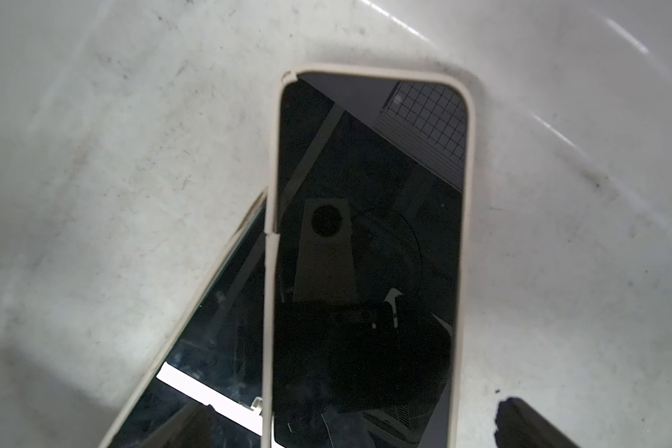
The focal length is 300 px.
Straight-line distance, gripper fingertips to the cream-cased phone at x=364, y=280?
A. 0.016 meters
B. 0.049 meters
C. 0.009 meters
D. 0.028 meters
B
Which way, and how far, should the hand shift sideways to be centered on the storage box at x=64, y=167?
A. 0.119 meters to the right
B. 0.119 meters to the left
B
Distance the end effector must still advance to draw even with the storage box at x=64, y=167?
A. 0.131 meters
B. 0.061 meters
B
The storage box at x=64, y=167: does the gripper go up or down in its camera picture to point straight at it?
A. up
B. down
A
